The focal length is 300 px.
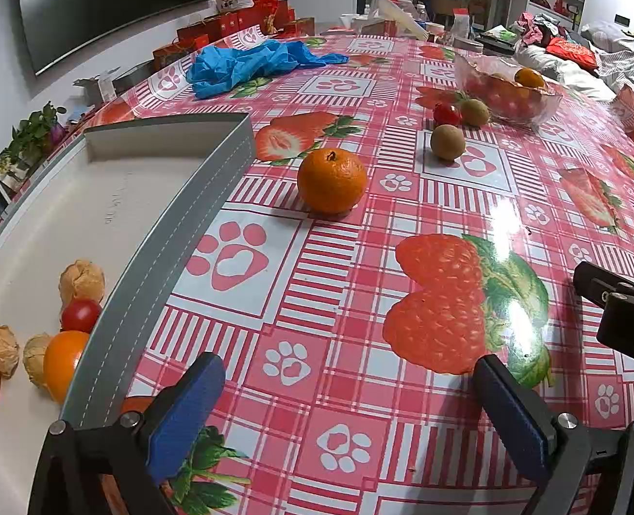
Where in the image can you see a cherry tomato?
(81,316)

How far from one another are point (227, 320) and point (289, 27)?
2.81 meters

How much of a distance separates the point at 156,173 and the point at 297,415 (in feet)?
0.65

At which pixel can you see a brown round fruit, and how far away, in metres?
(448,142), 0.179 metres

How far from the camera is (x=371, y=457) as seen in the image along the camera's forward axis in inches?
3.49

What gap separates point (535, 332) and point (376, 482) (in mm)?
97

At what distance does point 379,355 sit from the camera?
4.46 inches

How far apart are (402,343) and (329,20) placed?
4.64m

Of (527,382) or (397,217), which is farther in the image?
(397,217)

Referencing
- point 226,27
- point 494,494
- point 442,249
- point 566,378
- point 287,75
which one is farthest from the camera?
point 226,27

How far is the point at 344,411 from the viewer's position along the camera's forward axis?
0.10 meters

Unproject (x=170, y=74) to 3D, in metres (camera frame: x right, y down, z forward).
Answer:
(-0.214, -0.257, 0.331)

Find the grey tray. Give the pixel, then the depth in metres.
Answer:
[166,240], 0.129 metres

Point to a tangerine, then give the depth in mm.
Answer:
(331, 180), 145 mm

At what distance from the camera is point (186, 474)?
86 mm

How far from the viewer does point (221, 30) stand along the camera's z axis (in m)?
1.41

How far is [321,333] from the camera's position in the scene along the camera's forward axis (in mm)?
121

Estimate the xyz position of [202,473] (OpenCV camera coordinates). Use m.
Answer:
(-0.047, 0.081, 0.087)

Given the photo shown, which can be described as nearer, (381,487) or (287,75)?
(381,487)

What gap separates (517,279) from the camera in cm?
12.8

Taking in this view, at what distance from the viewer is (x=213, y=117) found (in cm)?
18.8
